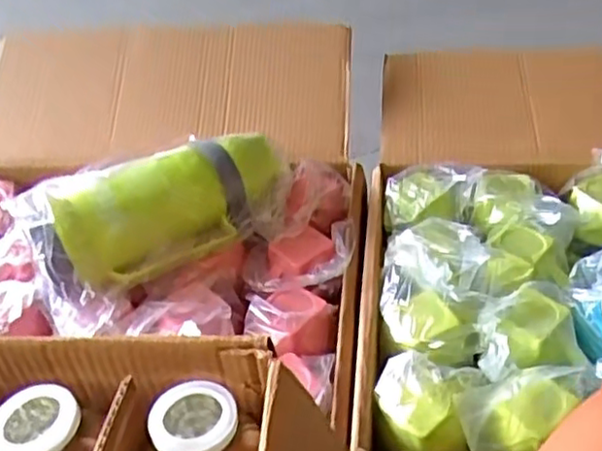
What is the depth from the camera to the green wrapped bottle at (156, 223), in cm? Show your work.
Edges: (34, 243), (289, 171)
Real size across the view ≈ 32.0 cm
Size in pixels = √((289 − 34)² + (243 − 171)²) = 265 px
Focal length ≈ 690 px
Depth = focal length × real size ÷ size in pixels = 690 × 32.0 ÷ 265 = 83.3 cm
